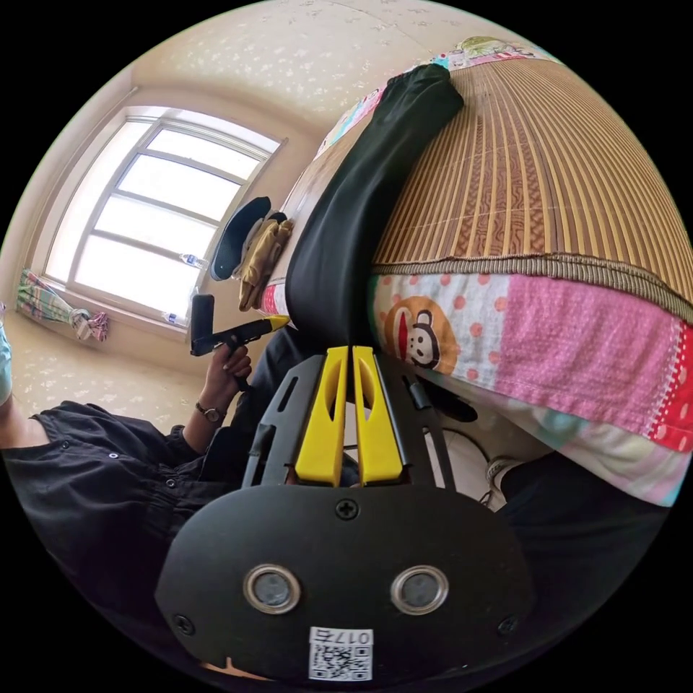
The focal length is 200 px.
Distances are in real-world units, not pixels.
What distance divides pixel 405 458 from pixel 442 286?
0.123 metres

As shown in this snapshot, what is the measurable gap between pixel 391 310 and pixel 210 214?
2001mm

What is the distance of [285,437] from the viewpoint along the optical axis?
0.068m

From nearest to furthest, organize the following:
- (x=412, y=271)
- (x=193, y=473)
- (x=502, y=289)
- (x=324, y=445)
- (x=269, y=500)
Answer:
(x=269, y=500), (x=324, y=445), (x=502, y=289), (x=412, y=271), (x=193, y=473)

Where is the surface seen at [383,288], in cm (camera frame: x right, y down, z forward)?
(3.6, -6.1, 18.5)

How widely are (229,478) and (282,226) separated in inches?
26.45

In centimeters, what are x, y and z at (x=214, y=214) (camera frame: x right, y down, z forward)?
(-114.4, -120.0, 128.6)

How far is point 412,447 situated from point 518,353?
0.089 meters

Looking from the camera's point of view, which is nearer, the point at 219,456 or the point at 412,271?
the point at 412,271

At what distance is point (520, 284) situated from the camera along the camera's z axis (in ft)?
0.284

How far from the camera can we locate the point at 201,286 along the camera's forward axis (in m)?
1.310

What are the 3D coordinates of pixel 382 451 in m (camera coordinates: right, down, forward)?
(0.013, 0.034, 0.065)

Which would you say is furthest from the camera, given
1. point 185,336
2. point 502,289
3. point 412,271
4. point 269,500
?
point 185,336

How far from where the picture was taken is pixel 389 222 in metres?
0.196

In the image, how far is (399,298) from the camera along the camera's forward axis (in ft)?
0.559

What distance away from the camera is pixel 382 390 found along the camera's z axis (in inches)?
3.54

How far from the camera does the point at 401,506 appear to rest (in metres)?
0.044

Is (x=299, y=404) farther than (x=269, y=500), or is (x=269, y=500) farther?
(x=299, y=404)

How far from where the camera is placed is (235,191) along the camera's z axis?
4.286 feet

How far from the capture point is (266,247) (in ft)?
1.705

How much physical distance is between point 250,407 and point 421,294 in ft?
1.302

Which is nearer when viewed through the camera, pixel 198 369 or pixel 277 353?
pixel 277 353

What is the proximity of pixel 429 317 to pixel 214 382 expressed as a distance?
1.179ft
